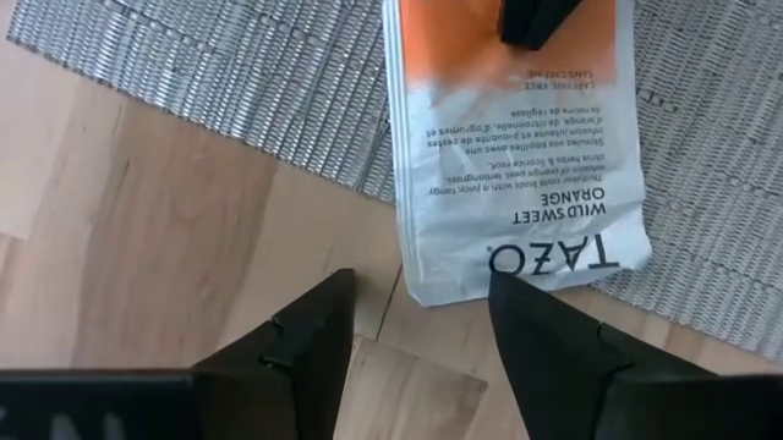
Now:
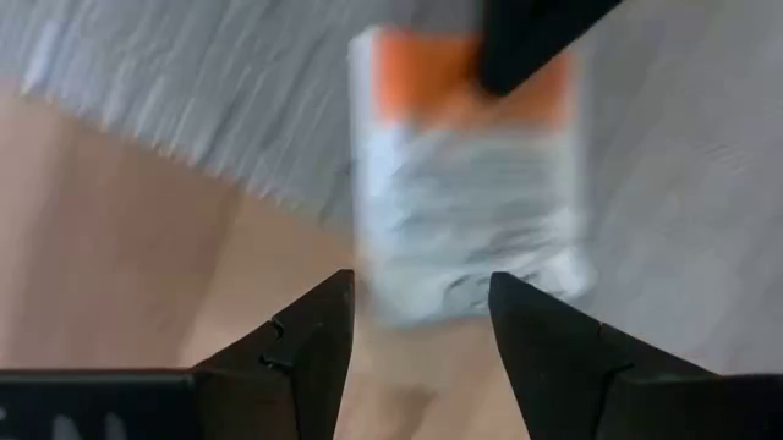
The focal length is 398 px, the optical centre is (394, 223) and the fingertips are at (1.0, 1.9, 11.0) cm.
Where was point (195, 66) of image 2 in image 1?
[238, 40]
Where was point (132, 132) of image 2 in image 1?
[181, 109]
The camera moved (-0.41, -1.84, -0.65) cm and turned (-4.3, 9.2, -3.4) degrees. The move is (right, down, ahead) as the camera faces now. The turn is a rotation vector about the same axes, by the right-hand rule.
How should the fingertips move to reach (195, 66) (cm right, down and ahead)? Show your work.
In image 1: (238, 40)
Lens distortion: small
Without the rotation = (238, 40) rotated by (4.3, -9.2, 3.4) degrees = (164, -27)
Parallax in y = -27 - 66 = -93 px
Pixels from centre = -27 - 223 = -250 px
Depth = (focal length * move down - pixels from centre * move ahead) / parallax = (398 * (-1.84) - (-250) * (-0.65)) / (-93) = (-732.32 - 162.5) / (-93) = -894.82 / (-93) = 9.6 cm
Right of the camera = (x - centre x) * depth / focal length = (195 - 394) * 9.6 / 398 = -4.8 cm
Down from the camera = (y - centre y) * depth / focal length = (66 - 223) * 9.6 / 398 = -3.8 cm
From the fingertips = (right, down, depth) - fingertips = (-4.8, -3.8, 9.6) - (1.0, 1.9, 11.0) = (-5.8, -5.7, -1.4) cm
Between the fingers? no
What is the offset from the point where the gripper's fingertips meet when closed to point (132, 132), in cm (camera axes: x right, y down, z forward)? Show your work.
In image 1: (181, 109)
Lens distortion: small
Without the rotation = (181, 109) rotated by (4.3, -9.2, 3.4) degrees = (92, 45)
Parallax in y = 45 - 132 = -87 px
Pixels from centre = 45 - 223 = -178 px
Depth = (focal length * move down - pixels from centre * move ahead) / parallax = (398 * (-1.84) - (-178) * (-0.65)) / (-87) = (-732.32 - 115.7) / (-87) = -848.02 / (-87) = 9.7 cm
Right of the camera = (x - centre x) * depth / focal length = (132 - 394) * 9.7 / 398 = -6.4 cm
Down from the camera = (y - centre y) * depth / focal length = (132 - 223) * 9.7 / 398 = -2.2 cm
From the fingertips = (right, down, depth) - fingertips = (-6.4, -2.2, 9.7) - (1.0, 1.9, 11.0) = (-7.4, -4.1, -1.3) cm
Between the fingers? no
